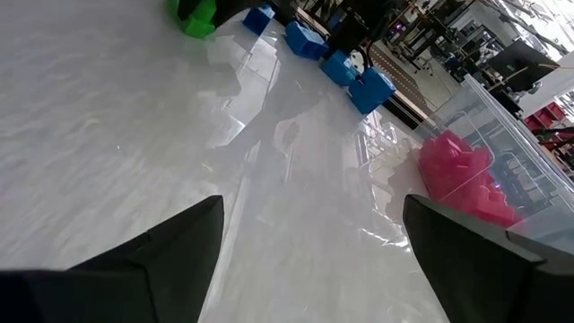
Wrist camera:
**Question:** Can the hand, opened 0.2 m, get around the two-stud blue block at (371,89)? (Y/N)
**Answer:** Y.

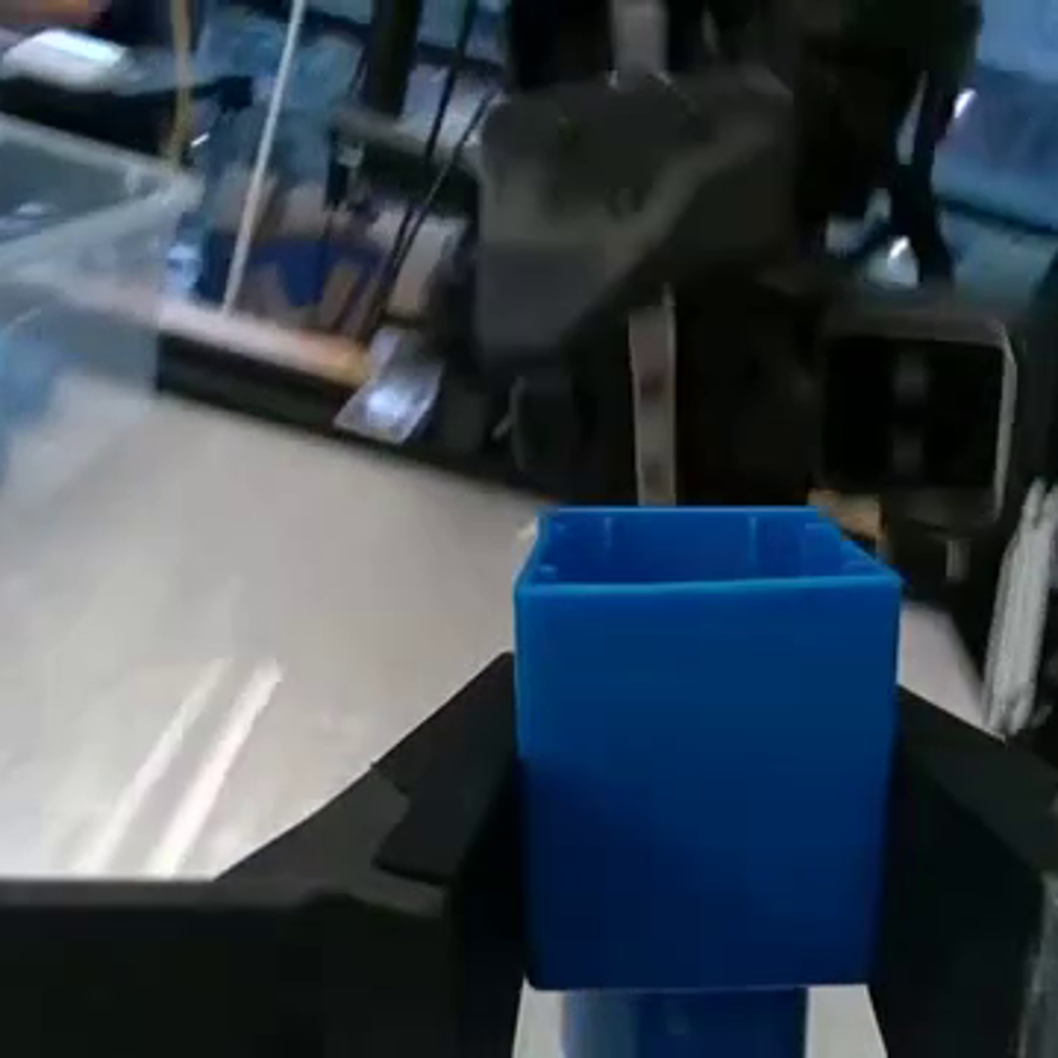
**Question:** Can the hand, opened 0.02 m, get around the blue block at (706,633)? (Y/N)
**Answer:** N.

